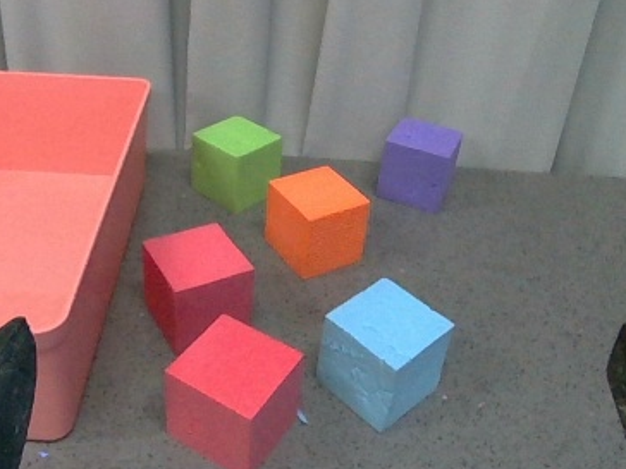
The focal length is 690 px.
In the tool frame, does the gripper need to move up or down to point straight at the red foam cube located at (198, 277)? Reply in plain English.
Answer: Move the gripper down.
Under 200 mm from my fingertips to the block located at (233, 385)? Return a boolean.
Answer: false
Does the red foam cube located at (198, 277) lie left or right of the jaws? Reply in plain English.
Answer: Confirmed: left.
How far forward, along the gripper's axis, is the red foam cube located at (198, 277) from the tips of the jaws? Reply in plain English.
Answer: Approx. 297 mm.
